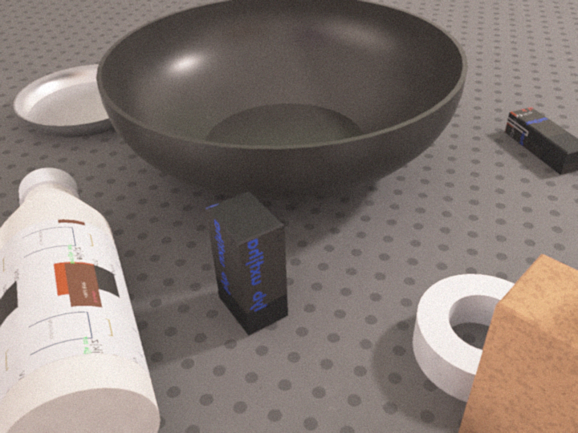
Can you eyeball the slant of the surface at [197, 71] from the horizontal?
44°
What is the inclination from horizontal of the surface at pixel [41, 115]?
0°
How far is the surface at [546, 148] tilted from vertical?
0°
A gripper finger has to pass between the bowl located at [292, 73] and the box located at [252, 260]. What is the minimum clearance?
16 millimeters
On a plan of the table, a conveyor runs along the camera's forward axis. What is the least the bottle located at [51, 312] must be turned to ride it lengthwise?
21°
